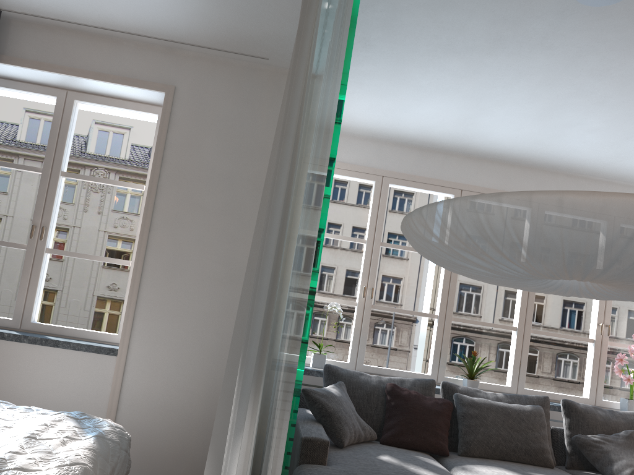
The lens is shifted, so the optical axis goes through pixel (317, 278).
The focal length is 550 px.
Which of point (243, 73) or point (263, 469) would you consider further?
point (243, 73)

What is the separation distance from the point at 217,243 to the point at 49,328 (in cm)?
125

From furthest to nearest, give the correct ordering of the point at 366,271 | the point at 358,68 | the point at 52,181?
the point at 366,271 > the point at 52,181 > the point at 358,68

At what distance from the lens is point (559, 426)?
14.0ft

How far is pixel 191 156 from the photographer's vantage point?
11.7ft

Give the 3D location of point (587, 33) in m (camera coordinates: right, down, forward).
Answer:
(1.36, -1.23, 2.74)

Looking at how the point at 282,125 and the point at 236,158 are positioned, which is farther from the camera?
the point at 236,158

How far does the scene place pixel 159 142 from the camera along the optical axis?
11.6ft

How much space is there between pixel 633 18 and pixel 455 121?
155 cm

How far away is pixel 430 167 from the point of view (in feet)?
15.3

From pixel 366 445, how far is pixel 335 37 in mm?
2808

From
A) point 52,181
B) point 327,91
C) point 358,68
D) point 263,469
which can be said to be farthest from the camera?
point 52,181

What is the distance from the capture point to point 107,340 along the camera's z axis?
12.0ft

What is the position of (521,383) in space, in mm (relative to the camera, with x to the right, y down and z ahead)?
(1714, 876, 4585)

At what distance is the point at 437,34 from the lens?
9.70ft

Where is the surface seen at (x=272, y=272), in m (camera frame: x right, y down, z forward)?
(-0.15, -0.02, 1.87)

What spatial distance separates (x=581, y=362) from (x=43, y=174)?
5184cm

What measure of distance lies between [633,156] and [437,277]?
51.8 metres

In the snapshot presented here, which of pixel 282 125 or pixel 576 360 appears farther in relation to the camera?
pixel 576 360

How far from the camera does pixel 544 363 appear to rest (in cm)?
4956

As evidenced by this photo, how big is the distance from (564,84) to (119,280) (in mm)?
62168

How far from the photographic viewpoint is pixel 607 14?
258 centimetres

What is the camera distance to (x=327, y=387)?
360 cm
